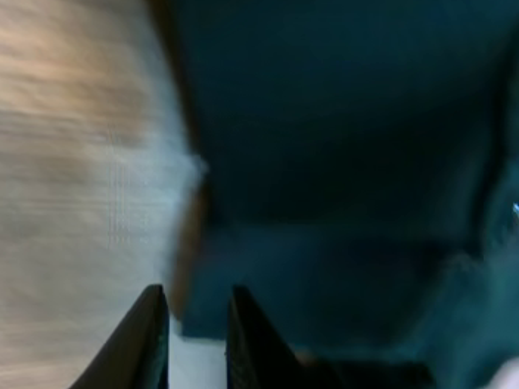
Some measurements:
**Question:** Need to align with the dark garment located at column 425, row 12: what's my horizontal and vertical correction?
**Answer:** Right: 47 mm and up: 52 mm.

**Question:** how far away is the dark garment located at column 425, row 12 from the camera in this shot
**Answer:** 97 mm.

